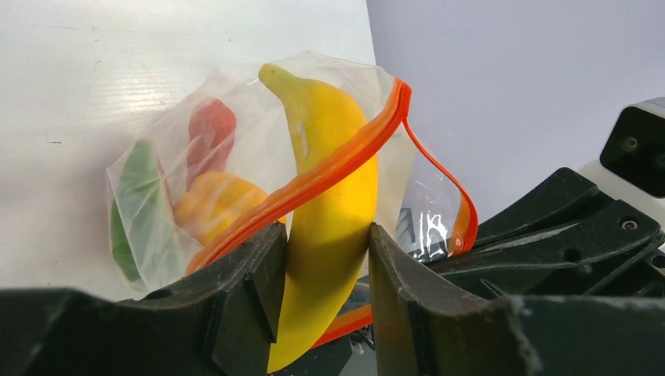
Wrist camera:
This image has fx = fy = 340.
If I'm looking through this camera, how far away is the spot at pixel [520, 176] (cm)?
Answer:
67.7 centimetres.
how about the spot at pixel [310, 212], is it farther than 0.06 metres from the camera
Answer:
yes
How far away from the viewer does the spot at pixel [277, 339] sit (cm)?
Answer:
14.7 centimetres from the camera.
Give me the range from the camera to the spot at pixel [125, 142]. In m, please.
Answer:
Approximately 0.290 metres.
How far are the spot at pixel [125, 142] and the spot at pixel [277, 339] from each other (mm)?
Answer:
I'd say 237 millimetres.
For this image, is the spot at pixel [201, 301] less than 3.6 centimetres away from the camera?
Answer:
no
